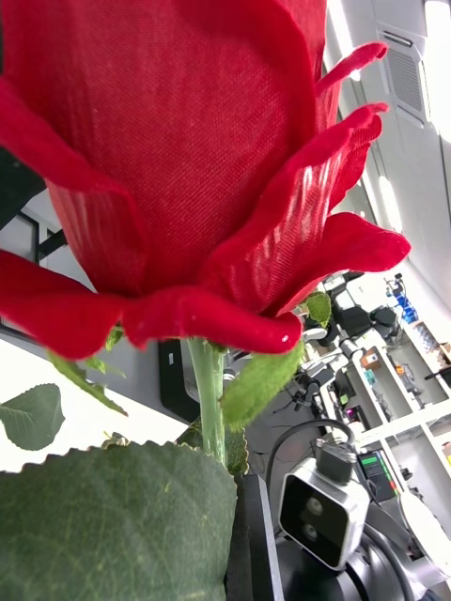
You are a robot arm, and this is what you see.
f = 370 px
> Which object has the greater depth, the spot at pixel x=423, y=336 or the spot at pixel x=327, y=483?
The spot at pixel x=423, y=336, it's more distant.
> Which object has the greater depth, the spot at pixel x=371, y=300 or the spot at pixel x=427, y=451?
The spot at pixel x=427, y=451, it's more distant.
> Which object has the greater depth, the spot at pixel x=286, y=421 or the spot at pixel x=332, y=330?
The spot at pixel x=286, y=421, it's more distant.
